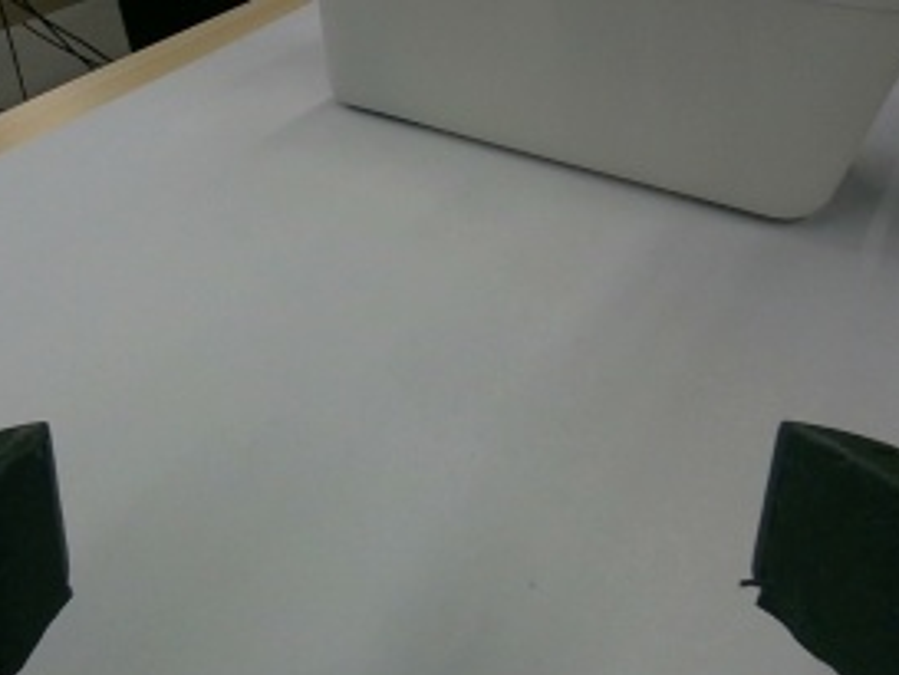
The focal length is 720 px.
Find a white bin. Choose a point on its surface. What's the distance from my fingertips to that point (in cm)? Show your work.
Where the fingertips would meet: pixel (413, 443), depth: about 11.4 cm
White bin: pixel (703, 97), depth: about 29.7 cm
Forward = object depth - fingertip depth = 29.7 - 11.4 = 18.3 cm
Right of the fingertips: about 13.7 cm
Down from the fingertips: about -13.2 cm
Straight-line distance = sqrt(forward^2 + right^2 + down^2) = sqrt(18.3^2 + 13.7^2 + (-13.2)^2) = 26.4 cm
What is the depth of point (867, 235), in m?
0.314
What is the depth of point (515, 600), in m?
0.199
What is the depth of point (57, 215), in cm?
35.1
